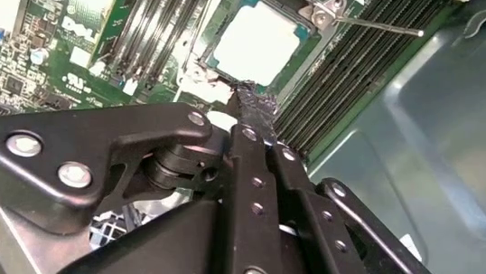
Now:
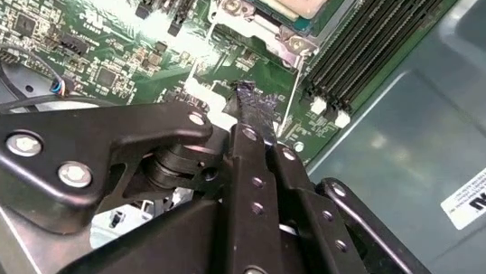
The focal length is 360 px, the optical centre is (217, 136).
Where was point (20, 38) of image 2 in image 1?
[10, 95]
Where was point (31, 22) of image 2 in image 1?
[19, 82]
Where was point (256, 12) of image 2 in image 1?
[218, 78]
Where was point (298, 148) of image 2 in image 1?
hidden
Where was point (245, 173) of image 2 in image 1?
on the gripper
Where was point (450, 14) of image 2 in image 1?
[393, 83]
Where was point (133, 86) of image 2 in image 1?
hidden
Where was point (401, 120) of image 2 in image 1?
[348, 177]
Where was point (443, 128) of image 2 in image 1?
[376, 193]
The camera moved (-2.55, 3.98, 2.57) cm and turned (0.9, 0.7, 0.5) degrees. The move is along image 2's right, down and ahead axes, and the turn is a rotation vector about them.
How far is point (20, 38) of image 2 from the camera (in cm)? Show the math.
Match in image 1: (10, 95)
Lens distortion: small
With the camera's turn undone = (10, 95) rotated by (-0.9, -0.7, -0.5) degrees = (4, 102)
Shift in y = 102 − 38 = 64 px
Pixels from centre = 102 − 136 = -34 px
Depth = (focal length × move down − pixels from centre × move ahead) ÷ shift = (360 × 3.98 − (-34) × 2.57) ÷ 64 = (1432.8 − (-87.38)) ÷ 64 = 1520.18 ÷ 64 = 23.8 cm
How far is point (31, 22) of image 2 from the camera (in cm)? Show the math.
Match in image 1: (19, 82)
Lens distortion: small
With the camera's turn undone = (19, 82) rotated by (-0.9, -0.7, -0.5) degrees = (13, 89)
Shift in y = 89 − 22 = 67 px
Pixels from centre = 89 − 136 = -47 px
Depth = (focal length × move down − pixels from centre × move ahead) ÷ shift = (360 × 3.98 − (-47) × 2.57) ÷ 67 = (1432.8 − (-120.79)) ÷ 67 = 1553.59 ÷ 67 = 23.2 cm
